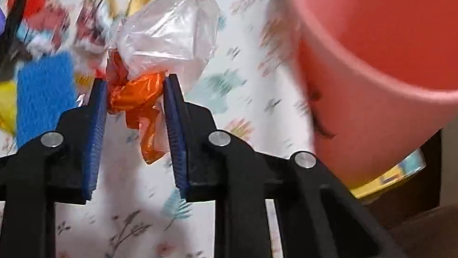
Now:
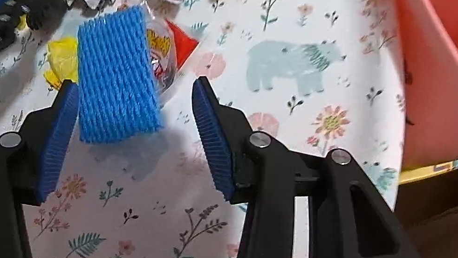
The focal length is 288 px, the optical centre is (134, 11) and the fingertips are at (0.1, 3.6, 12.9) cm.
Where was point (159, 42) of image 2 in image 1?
[83, 81]
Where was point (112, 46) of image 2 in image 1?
[45, 85]
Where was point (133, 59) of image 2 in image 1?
[61, 94]
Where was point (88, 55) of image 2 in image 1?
[26, 94]
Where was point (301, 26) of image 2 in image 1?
[207, 62]
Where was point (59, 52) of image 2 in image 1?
[1, 94]
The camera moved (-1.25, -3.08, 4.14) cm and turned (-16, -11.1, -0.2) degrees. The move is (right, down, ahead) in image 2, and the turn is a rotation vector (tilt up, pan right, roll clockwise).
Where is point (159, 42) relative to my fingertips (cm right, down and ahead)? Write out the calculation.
Same point in image 1: (83, 81)
Lens distortion: small
Corrected for the turn = (83, 81) rotated by (16, 11.1, 0.2) degrees = (140, -1)
Disparity in y = -1 - 42 = -43 px
Pixels from centre = -1 - 11 = -12 px
Depth = (focal length · move down - pixels from centre · move ahead) / disparity = (288 · (-3.08) - (-12) · 4.14) / (-43) = (-887.04 - (-49.68)) / (-43) = -837.36 / (-43) = 19.5 cm
Right of the camera = (x - centre x) · depth / focal length = (159 - 134) · 19.5 / 288 = 1.7 cm
Down from the camera = (y - centre y) · depth / focal length = (42 - 11) · 19.5 / 288 = 2.1 cm
Offset = (right, down, depth) - fingertips = (1.7, 2.1, 19.5) - (0.1, 3.6, 12.9) = (1.6, -1.5, 6.6) cm
Would the fingertips close on that exact spot? no
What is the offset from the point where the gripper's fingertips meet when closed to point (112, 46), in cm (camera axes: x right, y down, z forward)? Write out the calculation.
Same point in image 1: (45, 85)
Lens distortion: small
Corrected for the turn = (45, 85) rotated by (16, 11.1, 0.2) degrees = (105, 1)
Disparity in y = 1 - 46 = -45 px
Pixels from centre = 1 - 11 = -10 px
Depth = (focal length · move down - pixels from centre · move ahead) / disparity = (288 · (-3.08) - (-10) · 4.14) / (-45) = (-887.04 - (-41.4)) / (-45) = -845.64 / (-45) = 18.8 cm
Right of the camera = (x - centre x) · depth / focal length = (112 - 134) · 18.8 / 288 = -1.4 cm
Down from the camera = (y - centre y) · depth / focal length = (46 - 11) · 18.8 / 288 = 2.3 cm
Offset = (right, down, depth) - fingertips = (-1.4, 2.3, 18.8) - (0.1, 3.6, 12.9) = (-1.5, -1.3, 5.9) cm
Would the fingertips close on that exact spot? no
